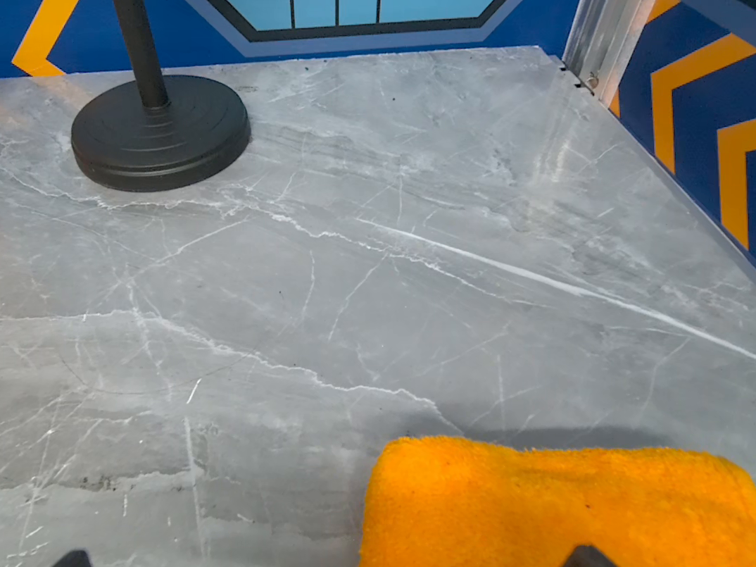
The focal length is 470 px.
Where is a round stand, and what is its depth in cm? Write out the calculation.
Position in the image: (143, 149)
Opposite edges: (72, 147), (248, 120)
Size in pixels = √((248 − 72)² + (147 − 120)²) = 178 px
Actual size ≈ 11.0 cm
Depth = focal length × actual size ÷ size in pixels = 470 × 11.0 ÷ 178 = 29.0 cm
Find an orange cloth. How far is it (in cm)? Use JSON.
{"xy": [481, 516], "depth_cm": 13.8}
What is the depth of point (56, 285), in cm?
24.1
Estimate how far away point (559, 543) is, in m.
0.135
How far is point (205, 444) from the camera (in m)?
0.188
